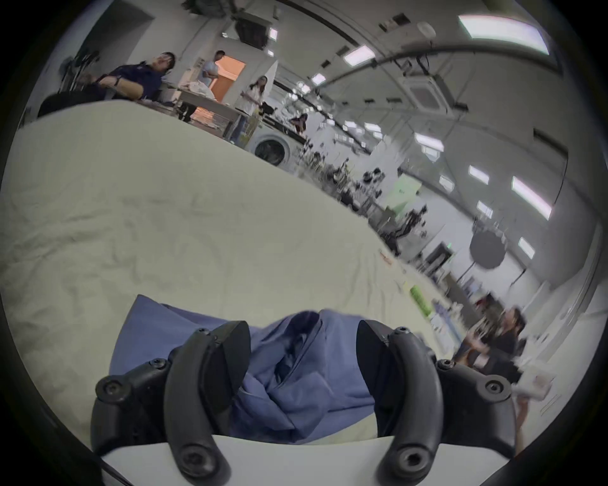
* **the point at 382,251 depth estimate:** 100.4 cm
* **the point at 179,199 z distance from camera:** 27.9 cm
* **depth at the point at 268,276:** 29.2 cm
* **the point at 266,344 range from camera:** 18.4 cm
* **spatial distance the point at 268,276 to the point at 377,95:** 1012.1 cm
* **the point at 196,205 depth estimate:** 30.2 cm
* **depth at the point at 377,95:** 630.3 cm
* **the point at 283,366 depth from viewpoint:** 18.3 cm
